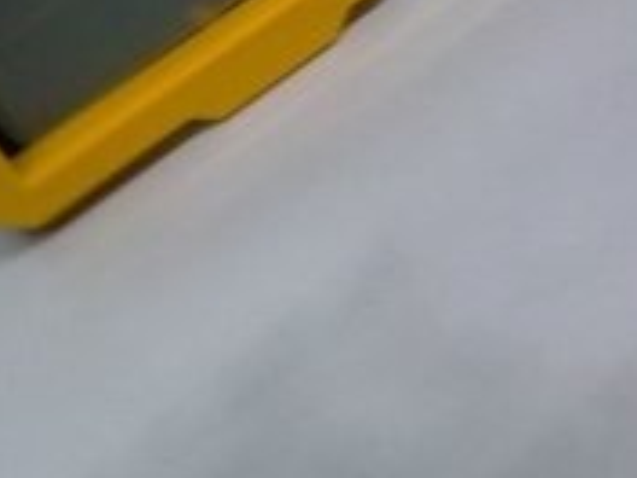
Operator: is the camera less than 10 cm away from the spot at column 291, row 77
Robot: No
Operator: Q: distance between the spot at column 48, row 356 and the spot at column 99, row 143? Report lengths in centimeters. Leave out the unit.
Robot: 6.5
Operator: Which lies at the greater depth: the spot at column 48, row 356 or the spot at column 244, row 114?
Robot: spot at column 244, row 114
